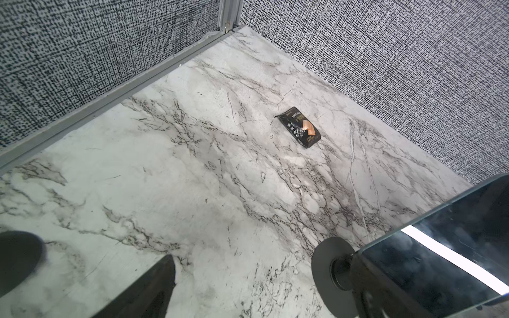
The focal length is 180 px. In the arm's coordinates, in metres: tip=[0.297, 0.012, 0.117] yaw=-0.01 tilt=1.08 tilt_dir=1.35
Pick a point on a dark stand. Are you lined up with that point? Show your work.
Dark stand: at (440, 247)
Spot straight below the gripper: (221, 272)
Error right in the picture ≈ 0.166 m
Error up in the picture ≈ 0.016 m
Picture right, in the arm's axes = (cos(yaw), sin(yaw)) = (cos(-0.01), sin(-0.01)) = (1.000, -0.010)
Picture up, in the arm's axes = (-sin(yaw), cos(yaw)) = (0.010, 1.000)
Move = error right * picture right + error up * picture up = 0.166 * (1.000, -0.010) + 0.016 * (0.010, 1.000) = (0.166, 0.014) m
Goal = tip + move = (0.297, 0.012) + (0.166, 0.014) = (0.463, 0.026) m
Distance to move = sqrt(0.166^2 + 0.014^2) = 0.167 m
Lined up (within 0.02 m)? 0.167 >= 0.02, so no
